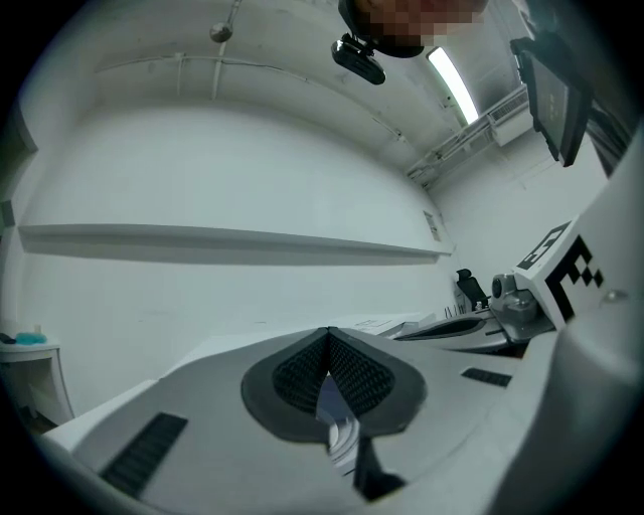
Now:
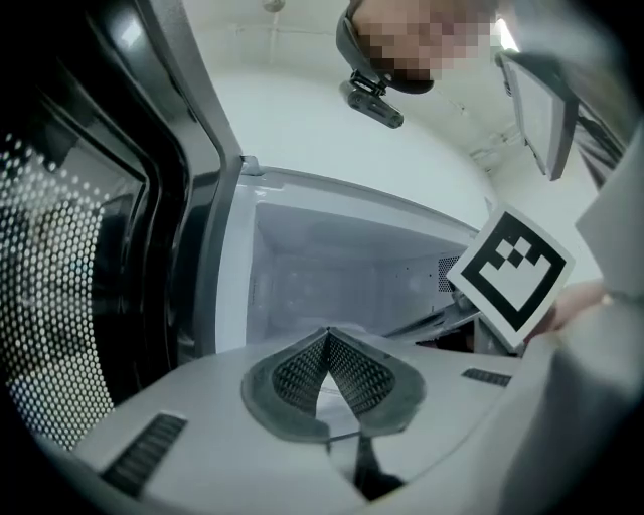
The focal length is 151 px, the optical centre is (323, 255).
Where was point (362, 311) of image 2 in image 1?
hidden
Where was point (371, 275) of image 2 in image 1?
hidden
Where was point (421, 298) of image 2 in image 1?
hidden
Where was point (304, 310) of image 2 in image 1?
hidden
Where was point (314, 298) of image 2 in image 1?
hidden
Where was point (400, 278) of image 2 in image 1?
hidden
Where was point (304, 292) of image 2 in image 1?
hidden
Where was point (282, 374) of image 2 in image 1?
on the gripper
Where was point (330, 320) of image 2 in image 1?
hidden
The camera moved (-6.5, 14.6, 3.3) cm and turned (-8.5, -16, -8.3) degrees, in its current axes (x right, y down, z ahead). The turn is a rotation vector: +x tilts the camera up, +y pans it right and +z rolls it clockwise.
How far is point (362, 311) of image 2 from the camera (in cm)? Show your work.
In image 1: hidden, so can't triangulate
Estimated depth: about 38.9 cm
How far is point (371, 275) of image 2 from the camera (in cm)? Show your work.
In image 1: hidden, so can't triangulate
Estimated depth: about 40.5 cm
